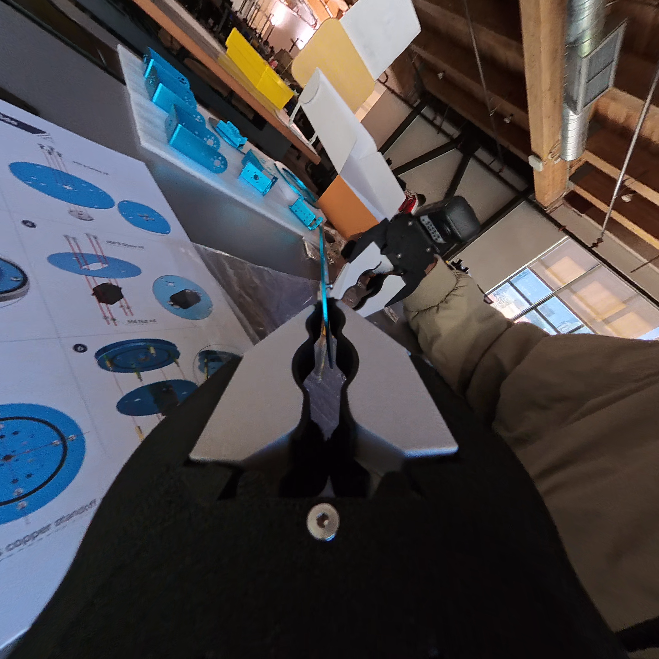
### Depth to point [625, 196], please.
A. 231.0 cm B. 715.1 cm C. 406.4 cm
C

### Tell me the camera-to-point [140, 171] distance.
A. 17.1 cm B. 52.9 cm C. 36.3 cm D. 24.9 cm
D

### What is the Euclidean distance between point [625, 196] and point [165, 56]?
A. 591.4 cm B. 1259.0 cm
A

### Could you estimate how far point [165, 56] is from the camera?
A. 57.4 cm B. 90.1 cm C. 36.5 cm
B

